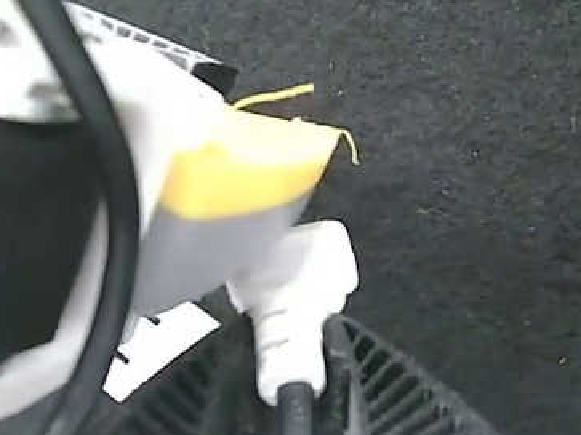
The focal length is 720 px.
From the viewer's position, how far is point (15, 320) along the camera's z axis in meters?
0.082

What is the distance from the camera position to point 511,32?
0.218 m

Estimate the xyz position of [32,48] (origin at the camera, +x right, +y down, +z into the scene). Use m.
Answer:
(-0.023, -0.015, 0.069)

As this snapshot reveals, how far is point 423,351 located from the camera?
0.633 ft

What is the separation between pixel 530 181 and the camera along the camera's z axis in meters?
0.203

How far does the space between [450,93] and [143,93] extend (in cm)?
14.9

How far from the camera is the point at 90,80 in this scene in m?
0.072

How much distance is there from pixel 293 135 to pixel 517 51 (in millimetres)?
119

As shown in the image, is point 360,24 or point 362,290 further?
point 360,24

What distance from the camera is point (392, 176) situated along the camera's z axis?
20.9cm

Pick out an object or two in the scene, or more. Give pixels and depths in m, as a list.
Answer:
- white two-prong plug [298, 277]: 0.128 m

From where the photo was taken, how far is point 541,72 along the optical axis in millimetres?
213

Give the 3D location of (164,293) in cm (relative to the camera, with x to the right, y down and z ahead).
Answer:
(-1.7, 1.1, 10.2)

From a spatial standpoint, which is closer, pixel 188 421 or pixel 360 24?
pixel 188 421

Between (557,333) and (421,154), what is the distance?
6.3 cm

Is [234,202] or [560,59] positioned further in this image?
[560,59]

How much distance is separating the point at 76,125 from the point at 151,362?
0.126 metres

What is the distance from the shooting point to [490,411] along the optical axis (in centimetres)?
18.5
